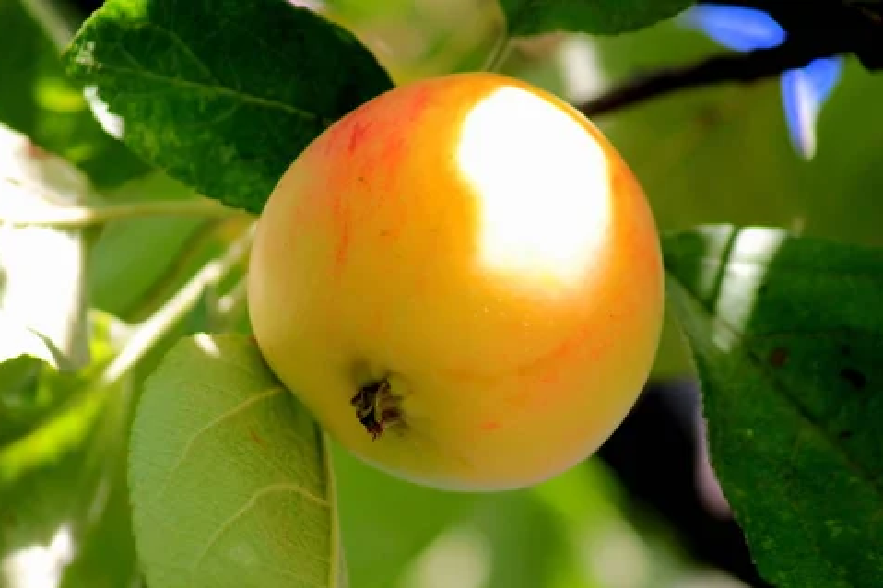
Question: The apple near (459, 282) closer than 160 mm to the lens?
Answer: No

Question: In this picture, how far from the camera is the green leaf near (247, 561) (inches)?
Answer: 11.5

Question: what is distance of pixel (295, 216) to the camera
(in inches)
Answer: 11.9

